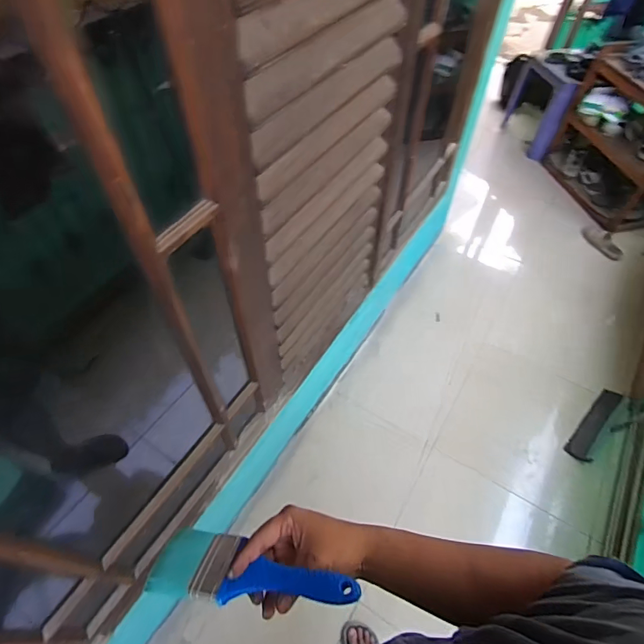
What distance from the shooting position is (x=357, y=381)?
171.0 cm

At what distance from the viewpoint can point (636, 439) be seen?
150.6 centimetres

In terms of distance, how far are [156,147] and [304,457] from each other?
1135mm

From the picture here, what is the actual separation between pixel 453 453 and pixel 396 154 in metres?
1.091

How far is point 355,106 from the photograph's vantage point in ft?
2.785

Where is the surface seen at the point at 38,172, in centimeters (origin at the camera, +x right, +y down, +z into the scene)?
(-98.8, -52.2, 146.8)

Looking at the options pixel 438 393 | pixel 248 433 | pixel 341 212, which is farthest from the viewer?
pixel 438 393

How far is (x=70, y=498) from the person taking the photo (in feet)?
4.975

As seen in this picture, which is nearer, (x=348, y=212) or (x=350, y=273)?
(x=348, y=212)

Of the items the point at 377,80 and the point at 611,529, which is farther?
the point at 611,529

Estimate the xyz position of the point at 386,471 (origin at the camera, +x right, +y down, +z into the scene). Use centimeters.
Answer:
(24.2, 56.2, 158.0)

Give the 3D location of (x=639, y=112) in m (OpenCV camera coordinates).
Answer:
(1.572, -1.039, 2.084)

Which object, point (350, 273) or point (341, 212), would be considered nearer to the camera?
point (341, 212)

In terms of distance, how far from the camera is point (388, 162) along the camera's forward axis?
1120mm

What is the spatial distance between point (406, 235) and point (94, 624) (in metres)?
1.435

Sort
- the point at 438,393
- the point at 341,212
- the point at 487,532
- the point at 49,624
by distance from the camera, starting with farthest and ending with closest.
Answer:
the point at 438,393, the point at 487,532, the point at 341,212, the point at 49,624

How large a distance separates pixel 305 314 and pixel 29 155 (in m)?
1.134

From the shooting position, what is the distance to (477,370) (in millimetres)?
1768

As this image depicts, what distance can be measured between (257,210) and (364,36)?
363 mm

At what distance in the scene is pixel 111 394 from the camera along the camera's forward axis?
1.866 m

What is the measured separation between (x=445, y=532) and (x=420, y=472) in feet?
0.703

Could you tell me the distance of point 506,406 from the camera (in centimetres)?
167.9

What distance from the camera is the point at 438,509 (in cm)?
152.1
